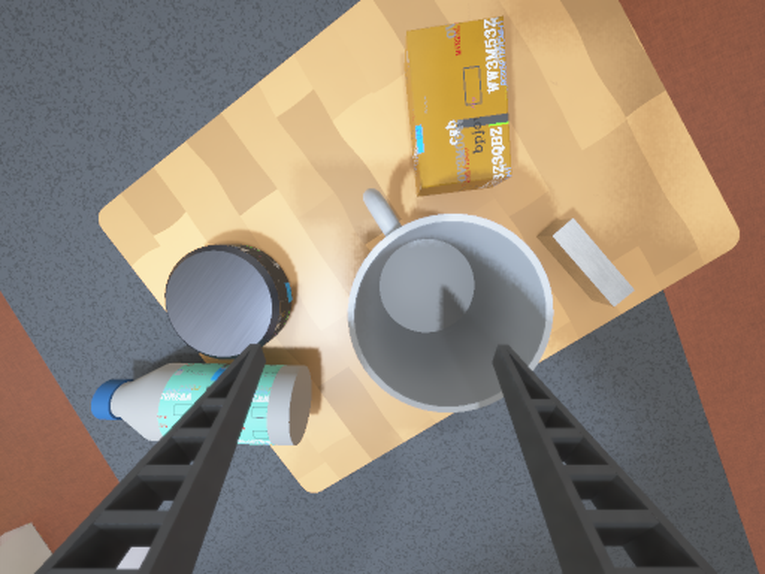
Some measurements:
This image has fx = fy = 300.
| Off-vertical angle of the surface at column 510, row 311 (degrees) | 4 |
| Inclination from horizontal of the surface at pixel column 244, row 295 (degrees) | 0 |
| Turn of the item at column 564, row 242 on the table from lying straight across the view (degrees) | 47 |
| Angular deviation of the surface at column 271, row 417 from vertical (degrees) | 80 |
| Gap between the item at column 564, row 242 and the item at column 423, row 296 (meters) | 0.051 |
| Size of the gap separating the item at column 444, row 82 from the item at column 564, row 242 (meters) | 0.051 |
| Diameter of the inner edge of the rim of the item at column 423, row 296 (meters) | 0.087 |
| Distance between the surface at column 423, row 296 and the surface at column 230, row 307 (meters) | 0.142 |
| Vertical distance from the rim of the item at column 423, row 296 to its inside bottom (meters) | 0.098 |
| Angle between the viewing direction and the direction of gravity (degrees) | 9 |
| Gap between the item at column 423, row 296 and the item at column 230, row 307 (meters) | 0.066 |
